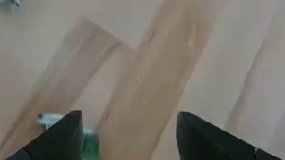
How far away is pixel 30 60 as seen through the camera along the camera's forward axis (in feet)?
0.674

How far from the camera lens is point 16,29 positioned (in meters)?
0.199

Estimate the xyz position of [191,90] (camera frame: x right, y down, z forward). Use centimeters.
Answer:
(4.3, 1.0, 27.2)

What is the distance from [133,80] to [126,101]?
0.061 ft

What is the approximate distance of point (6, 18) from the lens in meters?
0.195

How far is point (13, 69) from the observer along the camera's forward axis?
20.1cm

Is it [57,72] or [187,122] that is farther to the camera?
[57,72]

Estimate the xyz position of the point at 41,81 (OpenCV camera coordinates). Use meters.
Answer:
(-0.076, 0.001, 0.211)

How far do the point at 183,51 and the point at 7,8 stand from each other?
0.495 ft

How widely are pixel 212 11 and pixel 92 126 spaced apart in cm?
15.2

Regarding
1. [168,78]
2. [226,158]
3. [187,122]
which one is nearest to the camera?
[226,158]

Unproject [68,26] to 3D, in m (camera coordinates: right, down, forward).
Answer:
(-0.057, -0.041, 0.216)

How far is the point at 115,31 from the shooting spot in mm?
234

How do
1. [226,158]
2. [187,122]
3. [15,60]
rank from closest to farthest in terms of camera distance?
[226,158], [187,122], [15,60]

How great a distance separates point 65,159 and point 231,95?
24.2 centimetres

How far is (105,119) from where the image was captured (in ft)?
0.775

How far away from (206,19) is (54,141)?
0.225m

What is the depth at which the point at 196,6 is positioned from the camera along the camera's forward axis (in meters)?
0.268

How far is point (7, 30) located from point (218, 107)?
0.200 m

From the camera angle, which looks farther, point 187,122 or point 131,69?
point 131,69

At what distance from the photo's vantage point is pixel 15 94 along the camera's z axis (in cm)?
20.3

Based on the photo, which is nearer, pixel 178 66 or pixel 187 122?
pixel 187 122

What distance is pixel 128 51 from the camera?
0.241m
